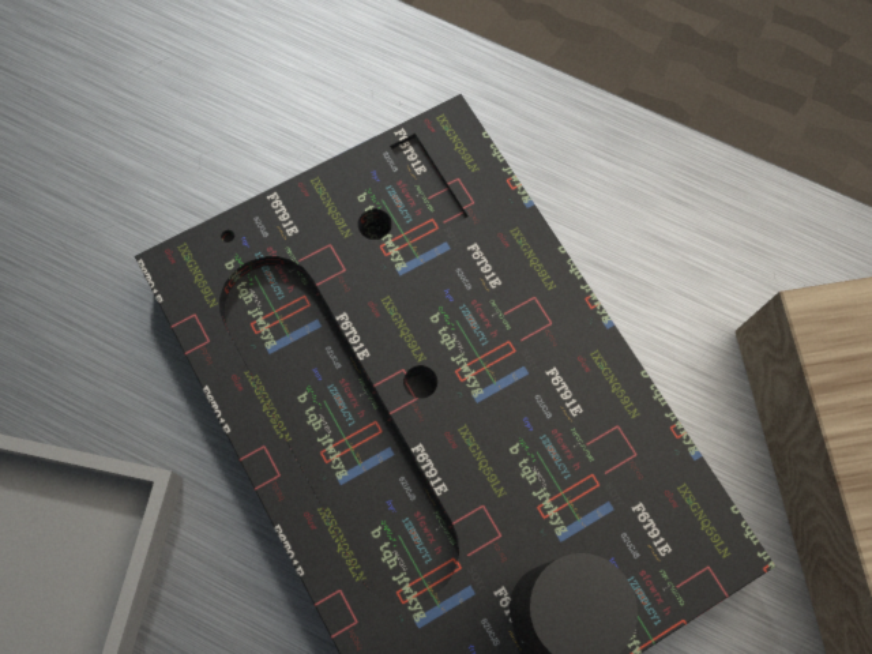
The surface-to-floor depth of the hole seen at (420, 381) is 1.3 centimetres.
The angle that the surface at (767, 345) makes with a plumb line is 0°.
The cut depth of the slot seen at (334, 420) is 0.9 centimetres.
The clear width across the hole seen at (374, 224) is 1.3 centimetres.
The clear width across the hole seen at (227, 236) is 0.5 centimetres.
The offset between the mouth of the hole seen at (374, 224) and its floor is 2.1 centimetres.
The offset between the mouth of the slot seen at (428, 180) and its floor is 0.4 centimetres.
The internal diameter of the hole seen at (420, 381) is 1.2 centimetres.
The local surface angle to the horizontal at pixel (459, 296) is 0°.
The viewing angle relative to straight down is 18°.
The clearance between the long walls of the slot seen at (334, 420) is 3.6 centimetres.
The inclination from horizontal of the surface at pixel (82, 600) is 0°.
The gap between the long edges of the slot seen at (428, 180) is 1.1 centimetres.
